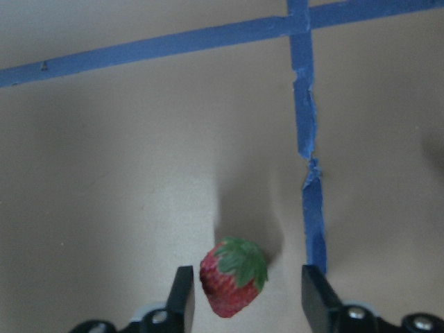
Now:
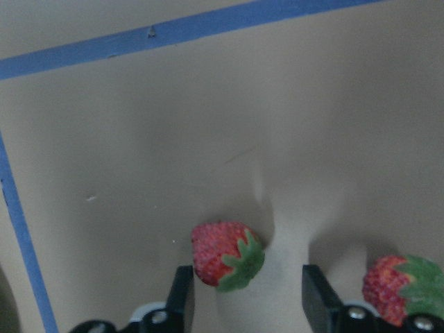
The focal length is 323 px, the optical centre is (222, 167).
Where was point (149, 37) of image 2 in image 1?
[42, 69]
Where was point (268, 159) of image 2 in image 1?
[134, 175]
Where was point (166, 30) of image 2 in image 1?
[54, 65]
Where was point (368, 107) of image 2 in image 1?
[208, 133]
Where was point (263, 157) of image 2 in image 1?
[130, 172]
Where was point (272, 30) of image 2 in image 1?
[133, 67]
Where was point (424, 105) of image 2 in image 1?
[252, 133]
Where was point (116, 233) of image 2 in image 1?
[15, 235]
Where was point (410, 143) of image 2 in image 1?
[243, 165]
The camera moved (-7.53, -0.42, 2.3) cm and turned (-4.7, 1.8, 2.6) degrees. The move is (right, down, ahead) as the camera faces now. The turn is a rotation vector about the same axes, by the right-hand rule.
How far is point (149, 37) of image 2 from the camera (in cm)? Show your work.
In image 1: (42, 69)
Lens distortion: small
With the camera's turn undone = (42, 69) rotated by (4.7, -1.8, -2.6) degrees = (18, 46)
Shift in x = 18 - 149 = -131 px
Pixels from centre = 18 - 222 = -204 px
Depth = (focal length * move right - pixels from centre * move ahead) / shift = (323 * (-7.53) - (-204) * 2.3) / (-131) = (-2432.19 - (-469.2)) / (-131) = -1962.99 / (-131) = 15.0 cm
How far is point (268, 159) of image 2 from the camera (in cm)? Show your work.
In image 1: (134, 175)
Lens distortion: small
With the camera's turn undone = (134, 175) rotated by (4.7, -1.8, -2.6) degrees = (123, 153)
Shift in x = 123 - 268 = -145 px
Pixels from centre = 123 - 222 = -99 px
Depth = (focal length * move right - pixels from centre * move ahead) / shift = (323 * (-7.53) - (-99) * 2.3) / (-145) = (-2432.19 - (-227.7)) / (-145) = -2204.49 / (-145) = 15.2 cm
